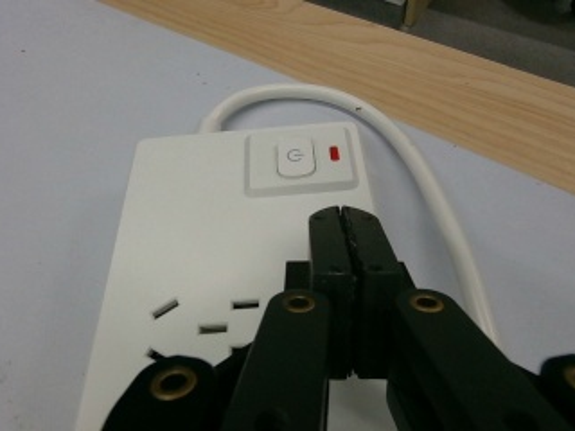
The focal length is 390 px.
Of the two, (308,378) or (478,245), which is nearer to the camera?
(308,378)

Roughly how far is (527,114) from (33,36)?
0.293m

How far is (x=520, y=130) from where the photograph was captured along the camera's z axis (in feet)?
0.655

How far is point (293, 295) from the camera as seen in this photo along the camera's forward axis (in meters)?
0.072

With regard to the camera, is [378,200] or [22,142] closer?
[378,200]

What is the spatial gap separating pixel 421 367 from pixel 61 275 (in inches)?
5.49

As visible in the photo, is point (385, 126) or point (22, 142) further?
point (22, 142)

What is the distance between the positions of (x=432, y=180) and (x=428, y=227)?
0.018 meters

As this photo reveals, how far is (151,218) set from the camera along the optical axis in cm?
13.1

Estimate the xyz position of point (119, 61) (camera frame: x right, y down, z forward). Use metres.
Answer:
(-0.094, -0.086, 0.223)

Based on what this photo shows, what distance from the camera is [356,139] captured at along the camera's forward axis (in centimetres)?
14.2

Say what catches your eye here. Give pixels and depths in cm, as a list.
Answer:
- power button (290,158): 13.6 cm

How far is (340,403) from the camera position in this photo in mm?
79

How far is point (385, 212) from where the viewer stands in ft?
0.501

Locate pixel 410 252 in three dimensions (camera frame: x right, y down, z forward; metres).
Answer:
(0.046, 0.014, 0.142)

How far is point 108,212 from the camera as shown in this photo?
0.542 ft

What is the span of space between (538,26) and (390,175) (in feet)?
4.806

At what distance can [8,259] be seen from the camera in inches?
6.17
